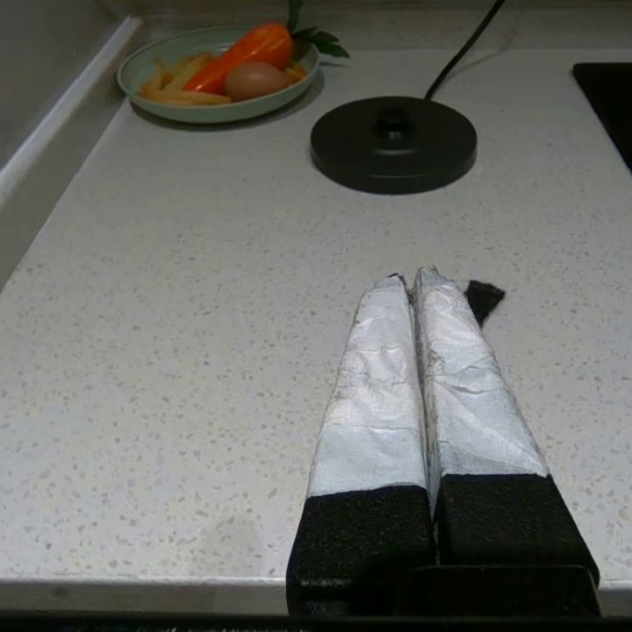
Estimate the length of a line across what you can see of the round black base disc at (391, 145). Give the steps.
Physical size ≈ 13.3 cm
Edge pixels: (311, 145), (476, 145)
Size in pixels = 476 - 311 = 165 px
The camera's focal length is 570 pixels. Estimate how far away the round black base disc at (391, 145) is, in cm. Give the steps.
Distance from the camera = focal length × physical size / size in pixels = 570 × 13.3 / 165 = 45.9 cm
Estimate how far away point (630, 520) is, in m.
0.258
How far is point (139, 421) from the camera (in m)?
0.299
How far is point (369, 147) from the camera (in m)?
0.451
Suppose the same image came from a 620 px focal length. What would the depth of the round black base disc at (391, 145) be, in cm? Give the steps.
Distance from the camera = focal length × physical size / size in pixels = 620 × 13.3 / 165 = 50.0 cm
